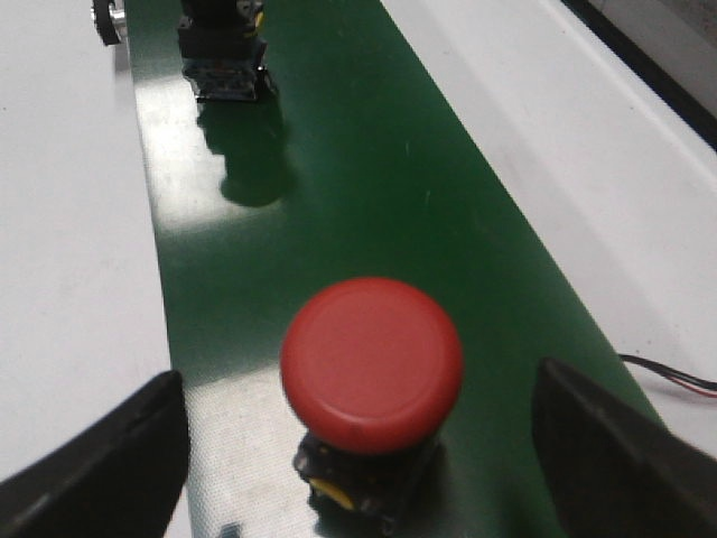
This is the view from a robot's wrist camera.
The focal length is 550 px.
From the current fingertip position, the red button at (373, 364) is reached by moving 0.0 in to the right, 0.3 in up and 0.1 in forward.
